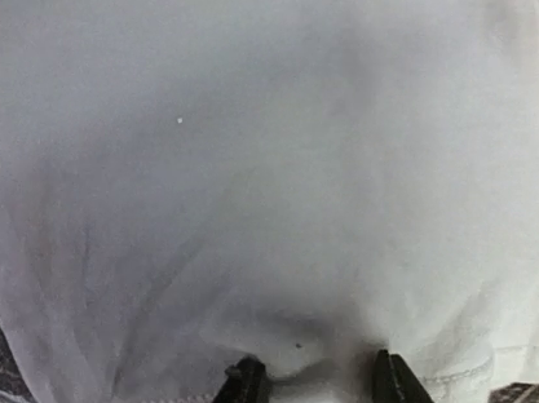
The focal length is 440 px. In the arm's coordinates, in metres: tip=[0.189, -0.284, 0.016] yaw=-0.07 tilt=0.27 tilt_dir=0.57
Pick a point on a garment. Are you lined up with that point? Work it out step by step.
Garment: at (309, 101)
Where the gripper would land: (320, 374)
Offset right in the picture ~ 0.000 m
Offset up in the picture ~ 0.063 m
Picture right, in the arm's axes = (cos(yaw), sin(yaw)) = (cos(-0.07), sin(-0.07)) = (0.998, -0.070)
Picture up, in the arm's axes = (-sin(yaw), cos(yaw)) = (0.070, 0.998)
Move = offset right * picture right + offset up * picture up = 0.000 * (0.998, -0.070) + 0.063 * (0.070, 0.998) = (0.004, 0.063) m
Target = tip + move = (0.189, -0.284) + (0.004, 0.063) = (0.193, -0.221) m
Length of the move = sqrt(0.004**2 + 0.063**2) = 0.063 m
Lined up (within 0.02 m)? 0.063 >= 0.02, so no
